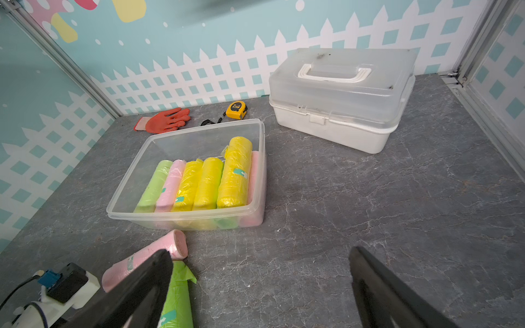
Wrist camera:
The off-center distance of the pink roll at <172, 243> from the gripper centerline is 15 cm to the left.
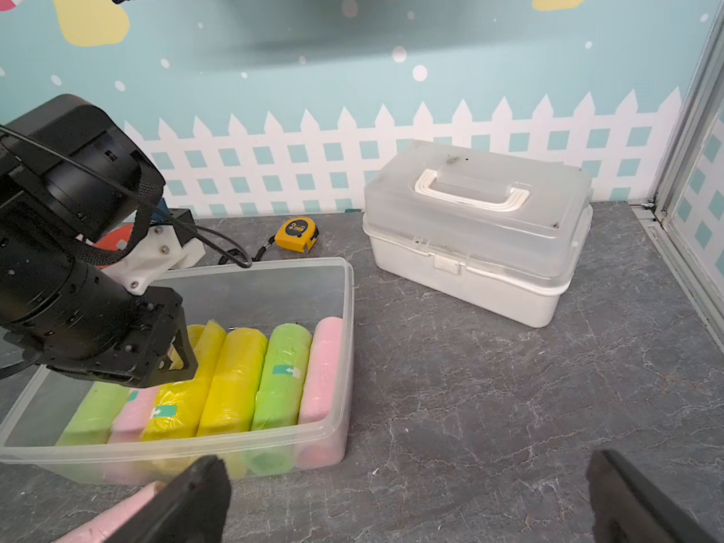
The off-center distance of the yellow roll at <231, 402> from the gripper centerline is 17 cm to the left.
